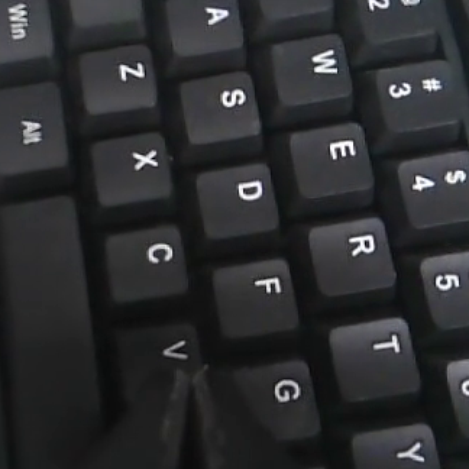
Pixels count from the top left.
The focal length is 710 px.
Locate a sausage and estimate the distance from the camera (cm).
I can't answer that: there isn't a sausage in the photo.
